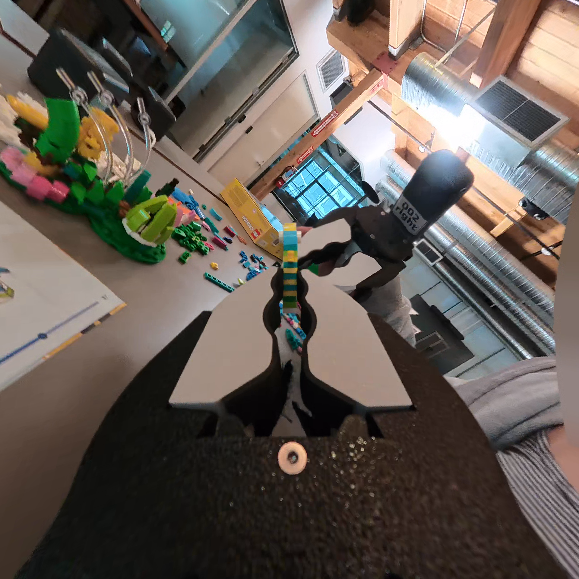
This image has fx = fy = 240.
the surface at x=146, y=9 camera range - 2.61 meters
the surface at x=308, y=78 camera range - 4.12 meters
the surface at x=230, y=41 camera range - 3.61 meters
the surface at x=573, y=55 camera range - 2.06 meters
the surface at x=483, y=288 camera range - 4.78 meters
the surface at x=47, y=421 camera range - 0.09 meters
